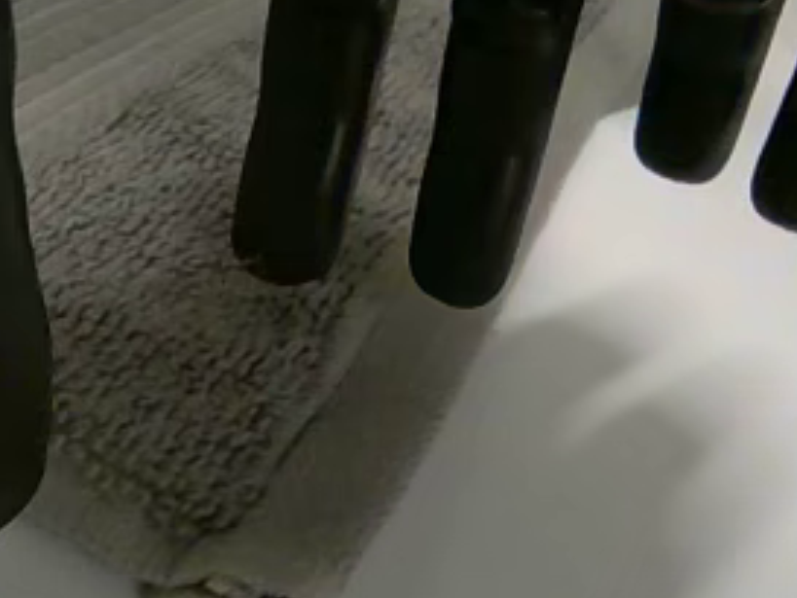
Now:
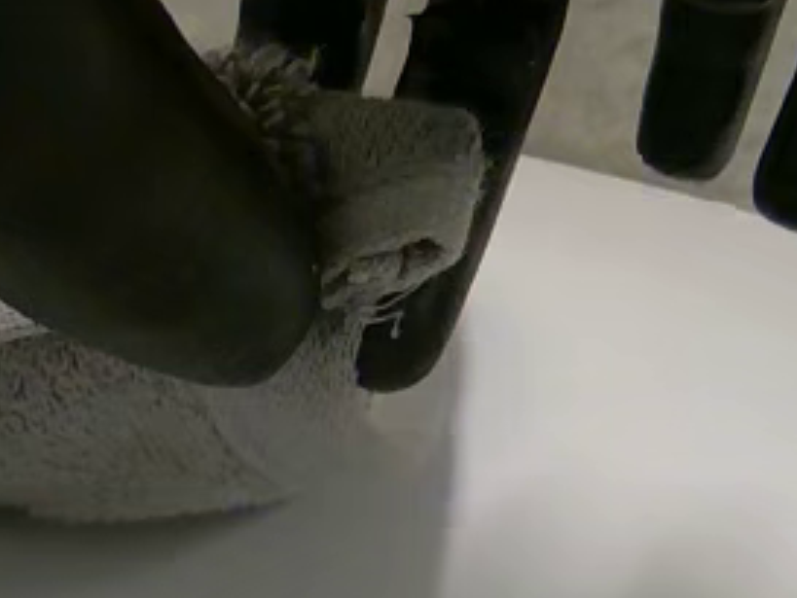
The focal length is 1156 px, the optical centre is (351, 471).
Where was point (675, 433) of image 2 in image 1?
out of view
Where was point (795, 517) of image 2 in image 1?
out of view
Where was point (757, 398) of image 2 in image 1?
out of view
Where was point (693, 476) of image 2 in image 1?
out of view
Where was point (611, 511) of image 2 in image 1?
out of view
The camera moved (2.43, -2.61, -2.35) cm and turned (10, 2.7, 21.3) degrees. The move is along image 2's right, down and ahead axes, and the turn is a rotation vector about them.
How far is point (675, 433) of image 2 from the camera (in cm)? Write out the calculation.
Same point in image 1: out of view, so can't triangulate
Estimated depth ≈ 32.9 cm
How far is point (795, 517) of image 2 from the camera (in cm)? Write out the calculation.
Same point in image 1: out of view, so can't triangulate
Estimated depth ≈ 28.9 cm
